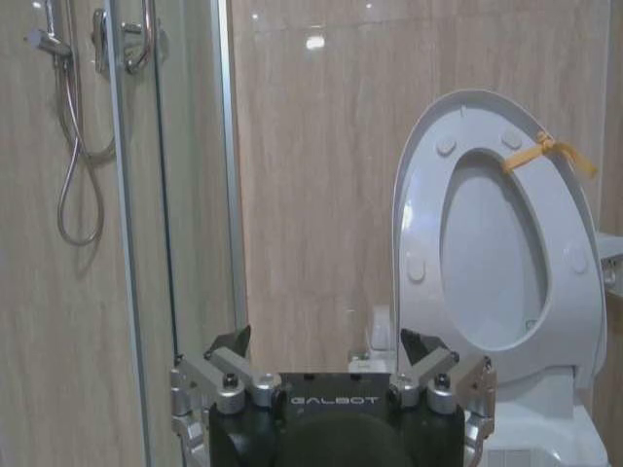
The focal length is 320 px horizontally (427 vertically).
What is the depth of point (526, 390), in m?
0.575
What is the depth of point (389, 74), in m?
0.930
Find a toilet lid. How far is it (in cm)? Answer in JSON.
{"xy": [498, 271], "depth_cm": 65.6}
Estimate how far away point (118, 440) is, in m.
1.009
